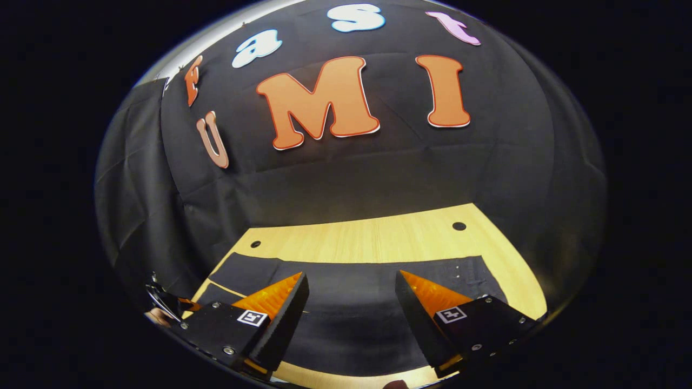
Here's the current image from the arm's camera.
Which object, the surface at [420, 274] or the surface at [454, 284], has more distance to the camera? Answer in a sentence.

Looking at the surface at [420, 274] and the surface at [454, 284], the one further back is the surface at [420, 274].

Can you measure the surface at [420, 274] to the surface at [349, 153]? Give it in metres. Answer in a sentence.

The surface at [349, 153] lies at a distance from the surface at [420, 274] of about 0.504 metres.

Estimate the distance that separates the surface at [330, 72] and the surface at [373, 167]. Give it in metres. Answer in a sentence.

The actual distance between the surface at [330, 72] and the surface at [373, 167] is close to 0.426 metres.

